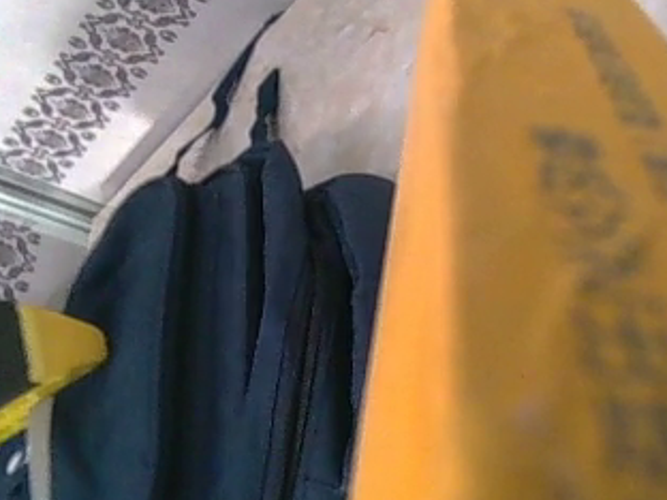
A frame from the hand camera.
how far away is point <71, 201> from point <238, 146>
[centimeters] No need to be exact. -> I get 39 cm.
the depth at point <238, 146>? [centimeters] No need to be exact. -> Maybe 67 cm.
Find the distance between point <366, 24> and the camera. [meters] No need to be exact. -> It's 0.55 m away.
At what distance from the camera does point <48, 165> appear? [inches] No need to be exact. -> Depth: 37 in.
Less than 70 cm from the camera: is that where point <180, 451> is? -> Yes.
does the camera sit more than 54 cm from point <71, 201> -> Yes.
